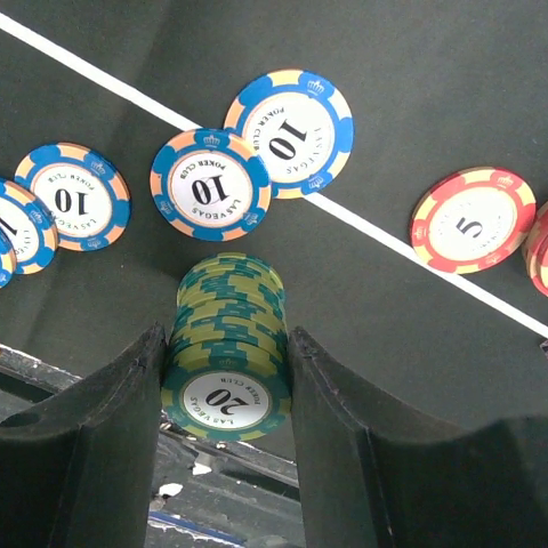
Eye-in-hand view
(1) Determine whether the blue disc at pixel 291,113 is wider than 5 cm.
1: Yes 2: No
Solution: 2
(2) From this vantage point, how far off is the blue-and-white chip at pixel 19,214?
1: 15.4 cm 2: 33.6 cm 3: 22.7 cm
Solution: 1
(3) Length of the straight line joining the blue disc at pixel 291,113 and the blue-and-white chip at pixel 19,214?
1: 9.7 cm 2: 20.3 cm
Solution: 1
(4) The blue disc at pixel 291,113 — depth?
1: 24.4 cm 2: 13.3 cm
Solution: 2
